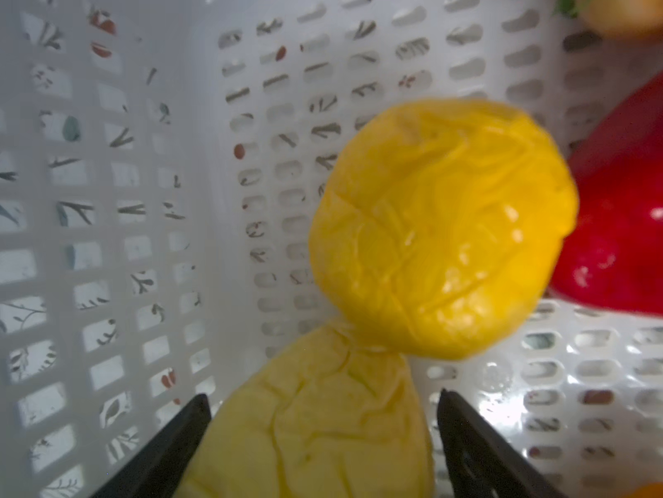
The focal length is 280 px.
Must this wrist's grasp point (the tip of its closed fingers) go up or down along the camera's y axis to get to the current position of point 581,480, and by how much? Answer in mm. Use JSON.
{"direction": "down", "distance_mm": 25}

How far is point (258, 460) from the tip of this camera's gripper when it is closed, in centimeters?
4.0

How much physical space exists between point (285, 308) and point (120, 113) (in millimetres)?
82

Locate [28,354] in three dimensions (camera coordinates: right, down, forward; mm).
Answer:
(-70, 23, 63)

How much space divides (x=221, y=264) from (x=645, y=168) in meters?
0.123

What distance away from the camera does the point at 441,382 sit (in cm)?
10.4

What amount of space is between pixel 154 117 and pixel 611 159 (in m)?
0.128

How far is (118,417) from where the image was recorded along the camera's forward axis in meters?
0.079

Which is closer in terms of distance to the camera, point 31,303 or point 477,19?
point 31,303

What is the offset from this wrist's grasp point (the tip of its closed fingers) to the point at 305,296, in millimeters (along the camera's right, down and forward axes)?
(-7, -33, 16)

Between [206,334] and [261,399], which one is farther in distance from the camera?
[206,334]

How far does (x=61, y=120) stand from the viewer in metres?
0.071

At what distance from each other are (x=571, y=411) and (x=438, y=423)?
45mm

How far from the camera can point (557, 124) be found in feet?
0.292

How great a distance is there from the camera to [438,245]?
48 mm

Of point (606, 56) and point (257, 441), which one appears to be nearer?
point (257, 441)

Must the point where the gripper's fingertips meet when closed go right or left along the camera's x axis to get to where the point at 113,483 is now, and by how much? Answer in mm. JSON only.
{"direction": "left", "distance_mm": 44}

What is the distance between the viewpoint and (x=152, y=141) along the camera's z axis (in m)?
0.093

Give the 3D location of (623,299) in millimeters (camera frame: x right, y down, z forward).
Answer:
(70, 11, 68)

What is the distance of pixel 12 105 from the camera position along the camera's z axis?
0.063 metres

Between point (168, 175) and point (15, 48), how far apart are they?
0.139 ft

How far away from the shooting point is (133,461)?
0.210ft

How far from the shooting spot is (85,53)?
0.249ft

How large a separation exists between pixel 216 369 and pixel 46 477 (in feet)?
0.169

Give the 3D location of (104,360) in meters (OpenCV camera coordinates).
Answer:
(-0.064, 0.029, 0.077)
